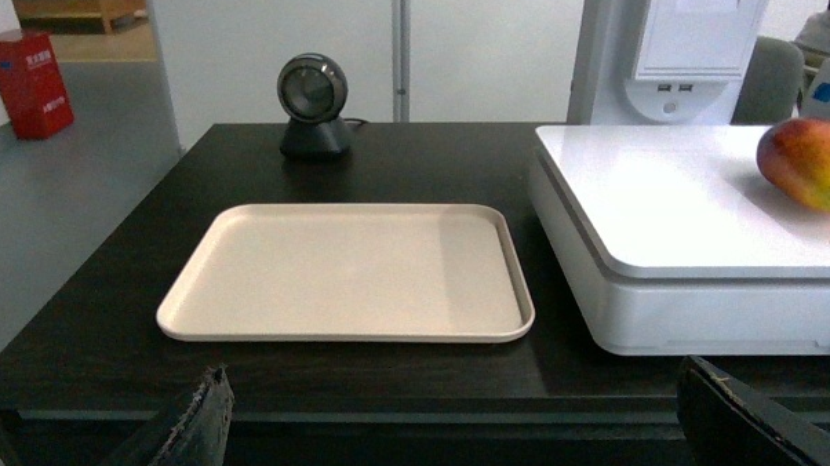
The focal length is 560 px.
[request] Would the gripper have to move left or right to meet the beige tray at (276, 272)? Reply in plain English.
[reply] Horizontally, the beige tray at (276, 272) is offset from the gripper to the left.
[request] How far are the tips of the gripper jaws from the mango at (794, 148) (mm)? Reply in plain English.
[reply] Measured at the fingertips, my distance to the mango at (794, 148) is 438 mm.
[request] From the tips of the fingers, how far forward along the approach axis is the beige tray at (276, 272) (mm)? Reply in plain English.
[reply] Depth-wise, along the approach, the beige tray at (276, 272) lies in front of the fingers by 355 mm.
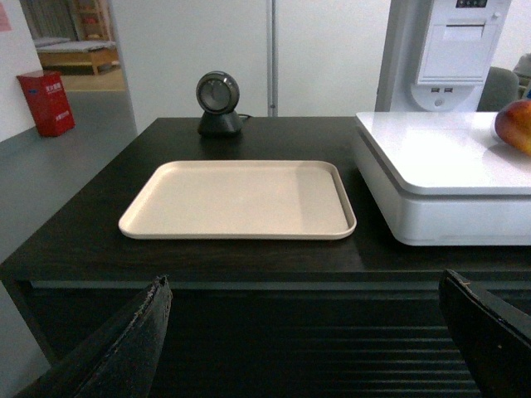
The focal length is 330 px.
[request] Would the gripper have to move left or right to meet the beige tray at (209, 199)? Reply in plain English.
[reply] Horizontally, the beige tray at (209, 199) is offset from the gripper to the left.
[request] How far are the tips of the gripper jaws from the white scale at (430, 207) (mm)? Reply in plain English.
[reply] Measured at the fingertips, my distance to the white scale at (430, 207) is 292 mm.
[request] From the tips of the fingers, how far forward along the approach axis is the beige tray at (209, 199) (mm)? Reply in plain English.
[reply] Depth-wise, along the approach, the beige tray at (209, 199) lies in front of the fingers by 356 mm.
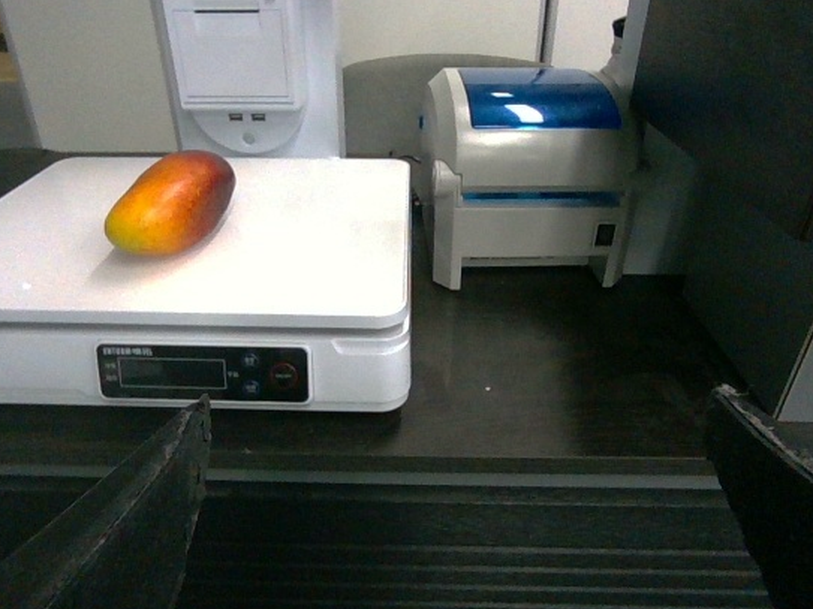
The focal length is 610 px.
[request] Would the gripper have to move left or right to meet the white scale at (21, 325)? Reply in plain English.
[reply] Horizontally, the white scale at (21, 325) is offset from the gripper to the left.
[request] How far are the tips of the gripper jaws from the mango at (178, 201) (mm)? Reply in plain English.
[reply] Measured at the fingertips, my distance to the mango at (178, 201) is 347 mm.
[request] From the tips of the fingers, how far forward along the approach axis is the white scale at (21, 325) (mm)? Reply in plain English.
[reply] Depth-wise, along the approach, the white scale at (21, 325) lies in front of the fingers by 228 mm.
